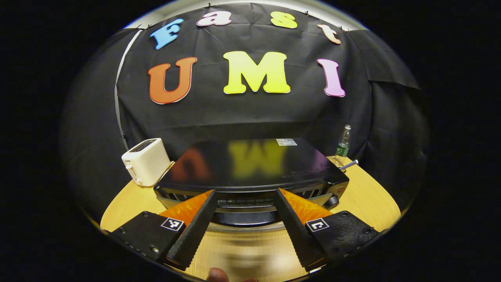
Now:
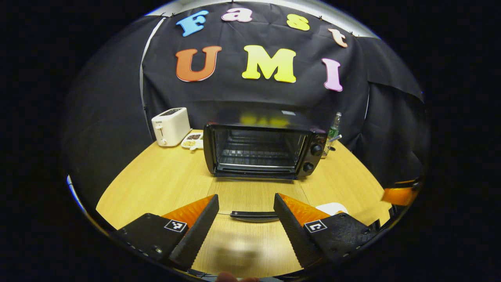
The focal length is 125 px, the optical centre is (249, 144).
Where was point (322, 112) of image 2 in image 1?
[325, 124]
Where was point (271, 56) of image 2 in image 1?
[256, 63]
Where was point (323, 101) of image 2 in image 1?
[324, 111]
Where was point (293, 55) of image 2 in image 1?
[284, 58]
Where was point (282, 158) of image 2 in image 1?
hidden
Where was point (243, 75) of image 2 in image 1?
[225, 90]
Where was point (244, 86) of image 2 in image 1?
[228, 104]
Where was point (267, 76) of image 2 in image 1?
[254, 89]
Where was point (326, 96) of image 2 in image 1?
[327, 104]
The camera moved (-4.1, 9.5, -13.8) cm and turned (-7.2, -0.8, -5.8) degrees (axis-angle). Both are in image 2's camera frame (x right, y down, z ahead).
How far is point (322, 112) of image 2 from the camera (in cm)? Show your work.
Match in image 1: (325, 124)
Lens distortion: too large to triangulate
Depth ≈ 73.4 cm
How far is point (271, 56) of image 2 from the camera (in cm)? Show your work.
Match in image 1: (256, 63)
Lens distortion: too large to triangulate
Depth ≈ 58.9 cm
